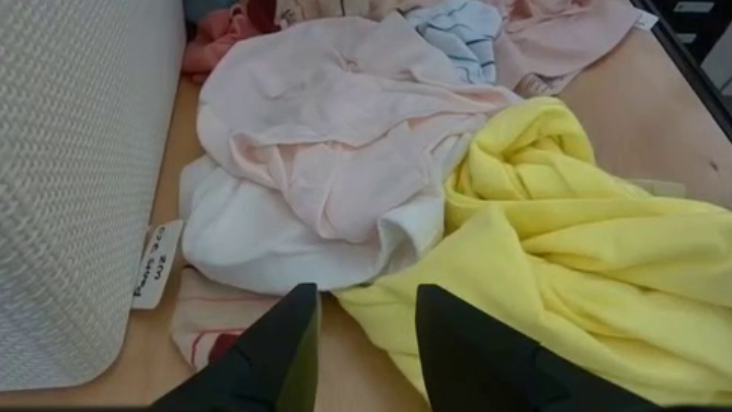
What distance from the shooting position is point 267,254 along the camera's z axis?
24.6 cm

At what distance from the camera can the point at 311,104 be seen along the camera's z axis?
1.032 ft

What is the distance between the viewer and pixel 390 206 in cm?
24.2

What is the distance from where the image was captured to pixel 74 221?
0.177 m

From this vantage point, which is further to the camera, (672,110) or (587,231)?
(672,110)

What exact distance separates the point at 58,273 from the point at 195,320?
0.300 ft

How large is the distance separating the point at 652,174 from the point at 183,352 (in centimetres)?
32.9

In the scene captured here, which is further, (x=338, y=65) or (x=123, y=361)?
(x=338, y=65)

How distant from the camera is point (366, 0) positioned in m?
0.443

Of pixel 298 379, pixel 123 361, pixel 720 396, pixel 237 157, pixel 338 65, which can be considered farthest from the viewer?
pixel 338 65

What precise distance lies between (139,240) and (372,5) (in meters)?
0.311

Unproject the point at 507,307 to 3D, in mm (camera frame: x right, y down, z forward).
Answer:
(53, 38, 187)

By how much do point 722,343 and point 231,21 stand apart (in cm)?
37.7

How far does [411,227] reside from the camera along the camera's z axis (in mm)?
226

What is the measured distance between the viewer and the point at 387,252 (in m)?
0.234

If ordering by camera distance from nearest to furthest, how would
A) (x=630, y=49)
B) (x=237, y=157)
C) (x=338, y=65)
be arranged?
(x=237, y=157), (x=338, y=65), (x=630, y=49)

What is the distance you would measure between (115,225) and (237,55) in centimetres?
18.6

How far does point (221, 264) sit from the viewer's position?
24.6cm

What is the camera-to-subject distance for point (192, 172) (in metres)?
0.300

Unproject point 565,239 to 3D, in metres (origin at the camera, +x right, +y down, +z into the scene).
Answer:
(0.082, 0.014, 0.209)

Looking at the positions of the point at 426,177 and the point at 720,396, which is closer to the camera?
the point at 720,396

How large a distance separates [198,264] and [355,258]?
8.4 cm

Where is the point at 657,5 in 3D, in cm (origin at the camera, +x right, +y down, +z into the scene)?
(36.2, -25.0, 64.9)
